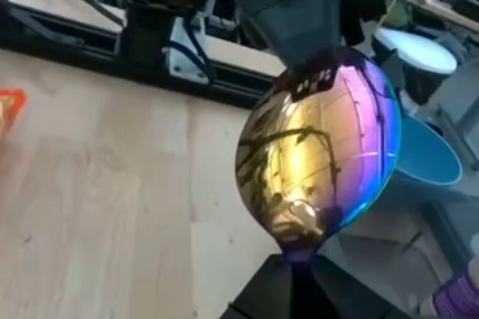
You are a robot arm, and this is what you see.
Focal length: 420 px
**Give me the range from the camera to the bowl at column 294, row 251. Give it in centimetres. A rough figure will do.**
10 cm

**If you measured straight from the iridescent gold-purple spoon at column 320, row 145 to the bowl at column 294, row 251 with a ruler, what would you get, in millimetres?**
27 mm

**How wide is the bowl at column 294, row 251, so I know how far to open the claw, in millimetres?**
51 mm

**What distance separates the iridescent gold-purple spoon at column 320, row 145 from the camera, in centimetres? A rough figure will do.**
10 cm

